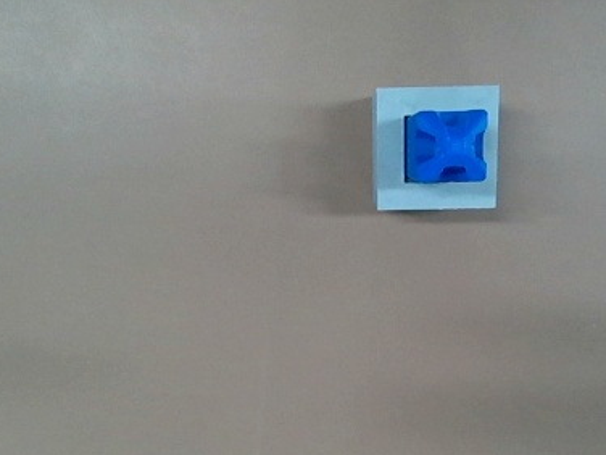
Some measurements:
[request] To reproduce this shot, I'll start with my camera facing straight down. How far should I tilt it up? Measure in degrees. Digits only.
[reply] 8
